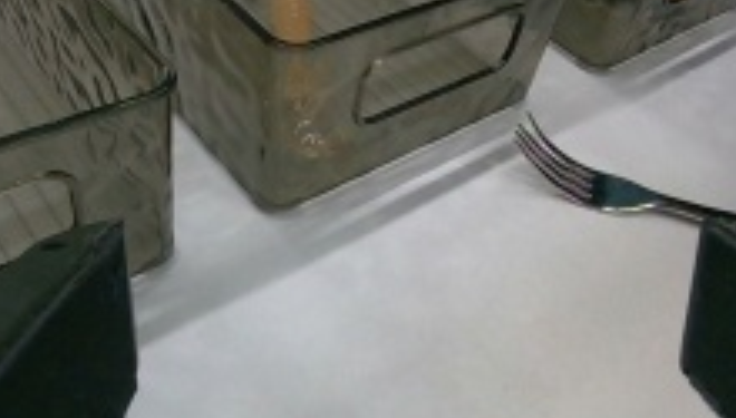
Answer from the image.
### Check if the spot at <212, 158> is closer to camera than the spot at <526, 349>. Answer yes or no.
No

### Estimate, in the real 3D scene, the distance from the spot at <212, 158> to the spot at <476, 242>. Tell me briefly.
Close to 10.9 centimeters.

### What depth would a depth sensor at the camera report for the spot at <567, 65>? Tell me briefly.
37.4 centimeters from the camera.

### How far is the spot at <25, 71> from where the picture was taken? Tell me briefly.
The depth is 30.2 centimeters.

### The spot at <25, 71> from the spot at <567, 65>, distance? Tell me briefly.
25.7 centimeters

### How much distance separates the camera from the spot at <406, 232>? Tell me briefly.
27.7 centimeters.

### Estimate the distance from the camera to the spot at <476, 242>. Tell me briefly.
The camera is 27.9 centimeters from the spot at <476, 242>.

